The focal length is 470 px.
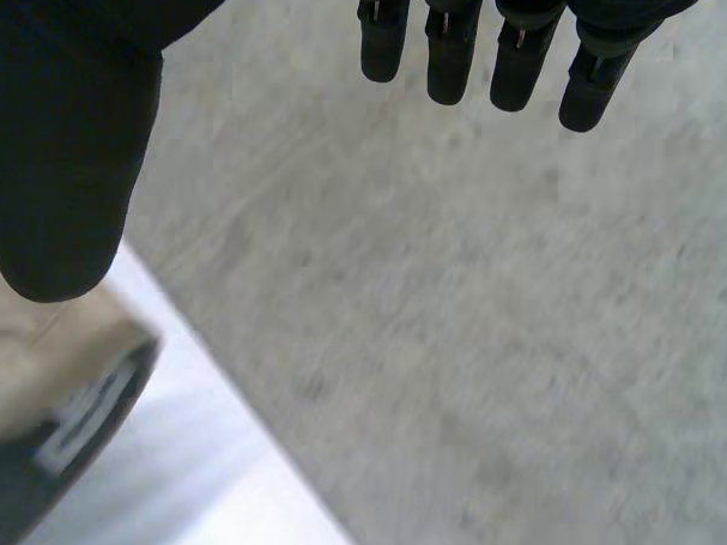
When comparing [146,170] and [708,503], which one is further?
[146,170]

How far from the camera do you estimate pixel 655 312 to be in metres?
0.460

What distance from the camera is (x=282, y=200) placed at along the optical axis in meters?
0.524

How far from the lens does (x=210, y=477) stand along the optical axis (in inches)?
14.85

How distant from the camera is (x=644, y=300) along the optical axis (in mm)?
463

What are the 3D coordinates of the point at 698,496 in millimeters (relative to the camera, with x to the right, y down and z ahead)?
(317, 212, 444)

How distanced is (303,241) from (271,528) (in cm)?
27.8

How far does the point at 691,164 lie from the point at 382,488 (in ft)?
1.480

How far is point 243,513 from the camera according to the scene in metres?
0.378

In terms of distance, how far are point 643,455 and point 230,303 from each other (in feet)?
1.472

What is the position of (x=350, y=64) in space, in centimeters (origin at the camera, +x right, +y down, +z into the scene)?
(-1.5, -23.2, 52.1)

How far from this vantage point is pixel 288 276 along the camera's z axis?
518 mm

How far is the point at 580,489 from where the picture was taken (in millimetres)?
460

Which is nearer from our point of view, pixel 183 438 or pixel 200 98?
pixel 183 438

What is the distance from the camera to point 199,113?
0.546 m

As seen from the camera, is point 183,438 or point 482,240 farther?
point 482,240

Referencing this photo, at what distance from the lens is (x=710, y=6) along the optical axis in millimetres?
469

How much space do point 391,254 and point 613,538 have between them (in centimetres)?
35.1

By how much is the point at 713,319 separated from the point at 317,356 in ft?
1.289

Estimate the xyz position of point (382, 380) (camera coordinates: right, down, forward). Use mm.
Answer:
(20, 113, 496)

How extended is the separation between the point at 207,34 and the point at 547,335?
50.9cm
